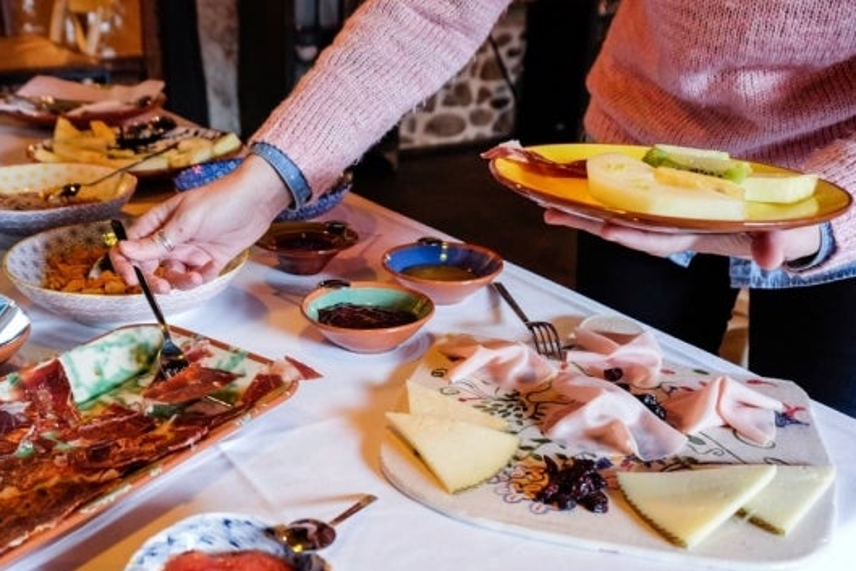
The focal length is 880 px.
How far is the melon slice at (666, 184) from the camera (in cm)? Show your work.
Edges: (587, 178), (745, 200)
Actual size ≈ 15.2 cm
Size in pixels = √((745 − 587)² + (200 − 178)²) = 160 px
Depth = focal length × actual size / size in pixels = 880 × 15.2 / 160 = 83.6 cm
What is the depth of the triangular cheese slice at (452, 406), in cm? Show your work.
Edges: (405, 391), (511, 430)
Actual size ≈ 11.2 cm
Size in pixels = √((511 − 405)² + (430 − 391)²) = 113 px
Depth = focal length × actual size / size in pixels = 880 × 11.2 / 113 = 87.2 cm
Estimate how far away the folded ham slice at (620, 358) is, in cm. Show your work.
Edges: (573, 358), (662, 362)
Actual size ≈ 9.6 cm
Size in pixels = √((662 − 573)² + (362 − 358)²) = 89 px
Depth = focal length × actual size / size in pixels = 880 × 9.6 / 89 = 94.9 cm
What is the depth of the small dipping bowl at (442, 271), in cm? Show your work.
Edges: (382, 259), (501, 272)
Actual size ≈ 16.3 cm
Size in pixels = √((501 − 382)² + (272 − 259)²) = 120 px
Depth = focal length × actual size / size in pixels = 880 × 16.3 / 120 = 119.5 cm
